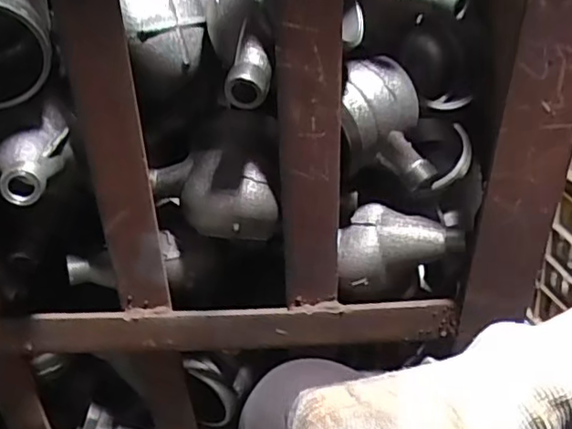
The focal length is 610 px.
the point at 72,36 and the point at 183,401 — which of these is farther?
the point at 183,401

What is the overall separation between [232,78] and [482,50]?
255 mm

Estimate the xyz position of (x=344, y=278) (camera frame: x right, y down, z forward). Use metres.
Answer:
(0.045, 0.049, 0.473)

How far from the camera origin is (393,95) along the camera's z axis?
0.438 metres

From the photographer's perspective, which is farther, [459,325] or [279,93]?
[459,325]

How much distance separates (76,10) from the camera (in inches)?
13.74

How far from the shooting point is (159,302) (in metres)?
0.473

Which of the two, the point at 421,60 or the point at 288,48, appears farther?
the point at 421,60

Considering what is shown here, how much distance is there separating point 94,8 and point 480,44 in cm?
31.2

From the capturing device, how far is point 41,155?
0.374 meters

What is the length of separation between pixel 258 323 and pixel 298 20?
0.781 feet

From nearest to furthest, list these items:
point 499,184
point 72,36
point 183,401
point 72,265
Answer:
point 72,36, point 499,184, point 72,265, point 183,401

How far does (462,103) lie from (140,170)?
260mm

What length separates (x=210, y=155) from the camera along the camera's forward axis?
1.391 feet

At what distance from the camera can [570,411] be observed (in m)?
0.246

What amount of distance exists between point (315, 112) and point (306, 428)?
0.706 feet

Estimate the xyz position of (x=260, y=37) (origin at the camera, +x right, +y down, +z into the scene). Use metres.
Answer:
(-0.015, -0.105, 0.362)

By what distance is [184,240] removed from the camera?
467mm

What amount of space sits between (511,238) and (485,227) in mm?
21

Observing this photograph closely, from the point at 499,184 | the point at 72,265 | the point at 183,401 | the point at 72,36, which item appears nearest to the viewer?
the point at 72,36

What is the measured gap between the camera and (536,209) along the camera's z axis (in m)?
0.421

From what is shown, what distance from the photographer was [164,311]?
47.6cm

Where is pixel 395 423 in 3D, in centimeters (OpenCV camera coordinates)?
(3.9, 7.4, 22.0)
